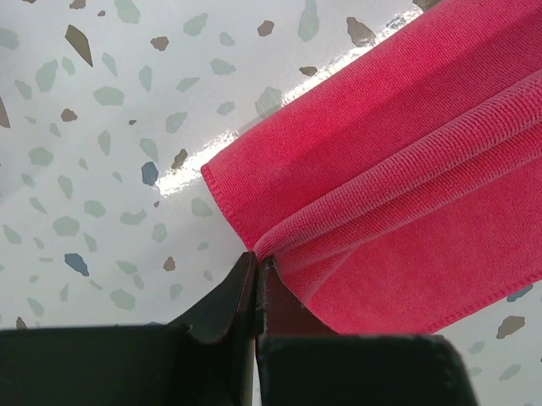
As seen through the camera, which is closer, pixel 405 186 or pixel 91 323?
pixel 405 186

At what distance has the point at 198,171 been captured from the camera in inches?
8.48

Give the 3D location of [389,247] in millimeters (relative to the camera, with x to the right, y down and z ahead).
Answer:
(69, 25, 199)

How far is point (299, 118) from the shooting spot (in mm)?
188

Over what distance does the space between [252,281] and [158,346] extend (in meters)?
0.077

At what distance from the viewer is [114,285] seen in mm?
238

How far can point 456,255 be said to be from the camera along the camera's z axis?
0.659 feet

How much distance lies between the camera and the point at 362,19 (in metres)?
0.188

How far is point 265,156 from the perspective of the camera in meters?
0.189

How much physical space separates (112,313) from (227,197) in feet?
0.445

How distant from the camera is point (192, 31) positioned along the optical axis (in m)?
0.199

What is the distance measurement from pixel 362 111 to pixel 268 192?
2.68 inches

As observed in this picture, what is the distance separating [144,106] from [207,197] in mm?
71

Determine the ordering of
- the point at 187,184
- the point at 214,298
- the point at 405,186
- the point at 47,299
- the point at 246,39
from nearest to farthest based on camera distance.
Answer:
the point at 214,298, the point at 405,186, the point at 246,39, the point at 187,184, the point at 47,299

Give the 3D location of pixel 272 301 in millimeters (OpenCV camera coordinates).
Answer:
(-1, 26, 89)

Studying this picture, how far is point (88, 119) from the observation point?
21.6cm

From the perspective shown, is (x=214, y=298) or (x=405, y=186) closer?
(x=214, y=298)
